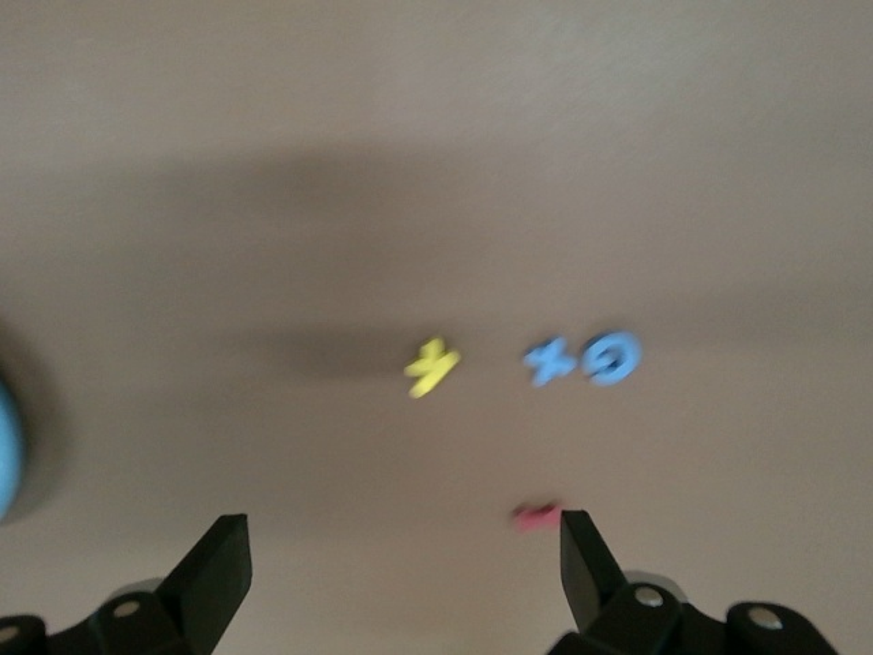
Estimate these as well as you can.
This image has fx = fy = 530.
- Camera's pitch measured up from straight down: 21°
